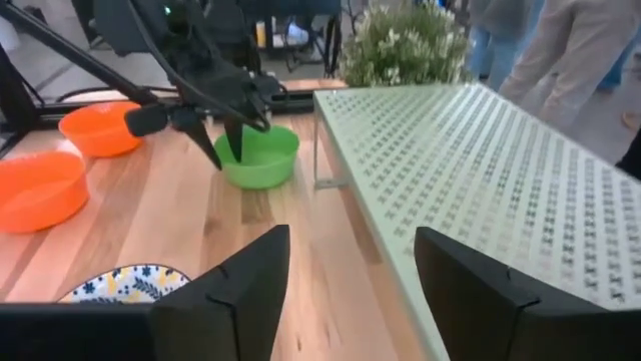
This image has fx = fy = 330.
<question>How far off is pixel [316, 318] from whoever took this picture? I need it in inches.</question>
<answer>11.8 in</answer>
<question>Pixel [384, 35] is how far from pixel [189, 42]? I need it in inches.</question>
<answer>9.2 in</answer>
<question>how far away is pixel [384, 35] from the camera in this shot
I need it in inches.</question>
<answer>16.2 in</answer>
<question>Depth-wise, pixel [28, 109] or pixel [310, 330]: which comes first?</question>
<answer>pixel [310, 330]</answer>
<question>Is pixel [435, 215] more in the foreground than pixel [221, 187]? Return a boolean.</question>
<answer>true</answer>
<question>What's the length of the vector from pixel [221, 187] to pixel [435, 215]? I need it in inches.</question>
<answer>12.7 in</answer>
